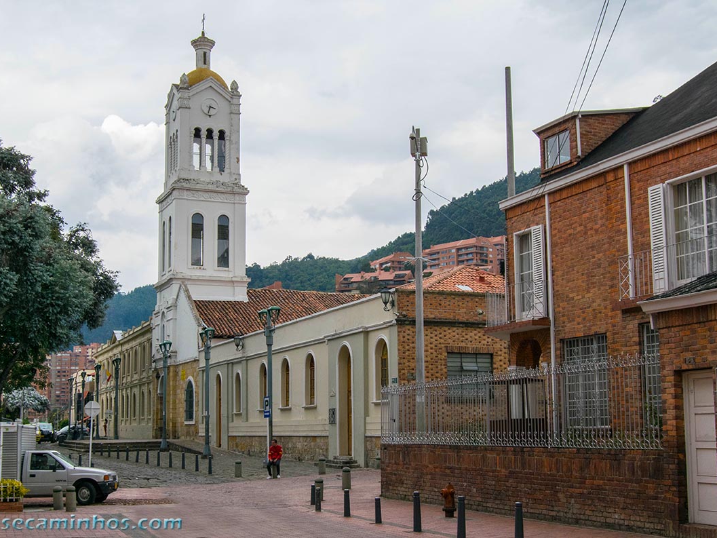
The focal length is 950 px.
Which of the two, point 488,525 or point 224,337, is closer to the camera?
point 488,525

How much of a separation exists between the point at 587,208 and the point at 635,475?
735 centimetres

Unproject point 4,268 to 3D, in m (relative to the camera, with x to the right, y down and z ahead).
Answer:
(-12.37, -0.02, 33.00)

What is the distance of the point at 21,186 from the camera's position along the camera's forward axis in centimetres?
4164

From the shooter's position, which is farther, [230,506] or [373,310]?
[373,310]

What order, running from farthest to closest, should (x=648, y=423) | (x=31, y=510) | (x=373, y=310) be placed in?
1. (x=373, y=310)
2. (x=31, y=510)
3. (x=648, y=423)

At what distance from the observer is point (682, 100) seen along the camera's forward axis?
2113 cm

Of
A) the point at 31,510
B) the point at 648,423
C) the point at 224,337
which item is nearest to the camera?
the point at 648,423

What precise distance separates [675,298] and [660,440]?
2285 mm

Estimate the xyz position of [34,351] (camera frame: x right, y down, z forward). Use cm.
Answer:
(-1252, 320, 3650)

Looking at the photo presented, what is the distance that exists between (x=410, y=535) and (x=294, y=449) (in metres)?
23.1

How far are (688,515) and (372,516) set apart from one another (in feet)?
21.8

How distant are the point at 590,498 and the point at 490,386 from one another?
3708 millimetres

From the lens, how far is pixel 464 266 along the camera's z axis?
3624 cm

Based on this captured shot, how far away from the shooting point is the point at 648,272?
18.6 m

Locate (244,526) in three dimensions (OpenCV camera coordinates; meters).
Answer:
(-2.10, 4.74, 17.44)

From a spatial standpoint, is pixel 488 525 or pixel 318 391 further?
pixel 318 391

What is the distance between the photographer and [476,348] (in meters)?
31.9

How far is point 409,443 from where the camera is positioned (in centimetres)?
2182

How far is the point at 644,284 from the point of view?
18.6 m

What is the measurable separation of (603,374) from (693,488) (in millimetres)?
2710

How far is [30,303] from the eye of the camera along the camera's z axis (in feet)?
112

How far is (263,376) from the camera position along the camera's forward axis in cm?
4242
